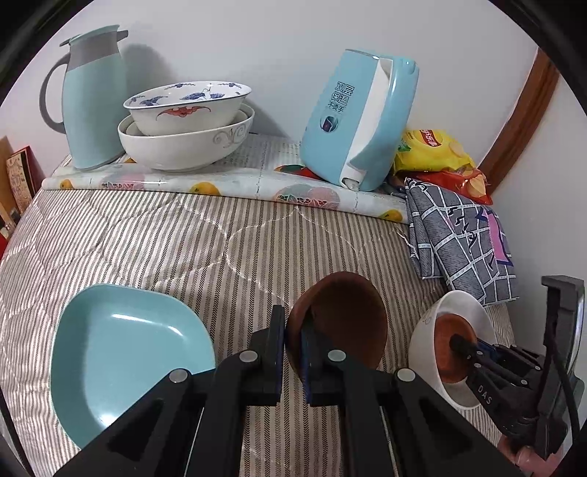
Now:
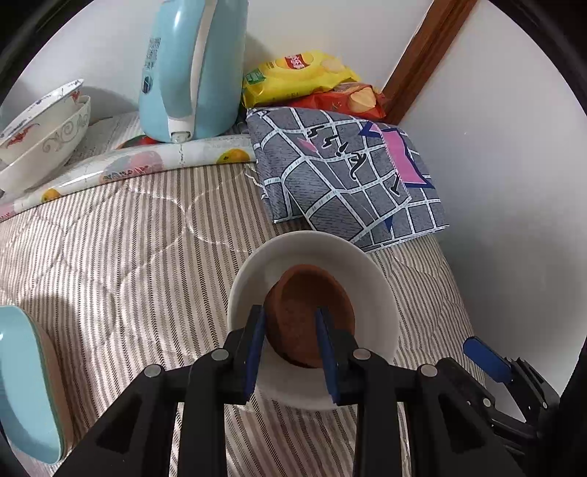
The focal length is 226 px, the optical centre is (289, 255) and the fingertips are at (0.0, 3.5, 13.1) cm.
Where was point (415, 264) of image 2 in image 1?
[494, 325]
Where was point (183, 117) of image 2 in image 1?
[361, 170]
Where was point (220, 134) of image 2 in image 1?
[374, 190]
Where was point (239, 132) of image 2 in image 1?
[389, 192]
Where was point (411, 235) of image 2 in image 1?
[494, 302]
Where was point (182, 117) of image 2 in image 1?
[361, 169]
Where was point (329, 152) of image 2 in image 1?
[458, 229]
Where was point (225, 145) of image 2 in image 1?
[388, 204]
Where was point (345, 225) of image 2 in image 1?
[474, 289]
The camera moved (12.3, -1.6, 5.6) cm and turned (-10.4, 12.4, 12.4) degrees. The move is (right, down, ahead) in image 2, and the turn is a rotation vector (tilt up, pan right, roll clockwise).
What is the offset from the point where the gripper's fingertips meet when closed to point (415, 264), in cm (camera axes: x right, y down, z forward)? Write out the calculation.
Match in image 1: (494, 325)
Lens distortion: too large to triangulate
Estimated depth ≈ 27.0 cm
Right of the camera ≈ 16.9 cm
Down from the camera ≈ 1.2 cm
Offset = (right, down, depth) - fingertips = (16.9, 1.2, 27.0) - (0.0, 3.5, 13.1) = (16.9, -2.3, 13.9) cm
Is that point where the fingertips would close? no
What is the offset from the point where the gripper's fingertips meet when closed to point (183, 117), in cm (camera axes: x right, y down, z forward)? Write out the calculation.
Match in image 1: (361, 170)
Lens distortion: too large to triangulate
Estimated depth ≈ 19.6 cm
Right of the camera ≈ -11.8 cm
Down from the camera ≈ -15.3 cm
Offset = (right, down, depth) - fingertips = (-11.8, -15.3, 19.6) - (0.0, 3.5, 13.1) = (-11.8, -18.8, 6.5) cm
Is that point where the fingertips would close? no
